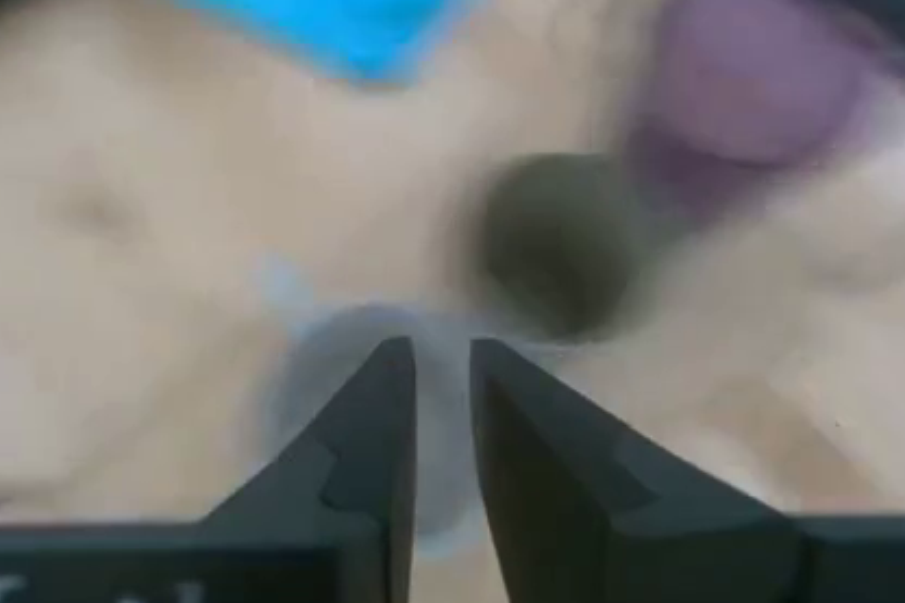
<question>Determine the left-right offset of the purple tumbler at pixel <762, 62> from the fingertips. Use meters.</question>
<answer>Right by 0.121 meters</answer>
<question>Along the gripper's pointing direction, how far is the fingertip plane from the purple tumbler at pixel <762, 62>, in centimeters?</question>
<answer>16.2 centimeters</answer>
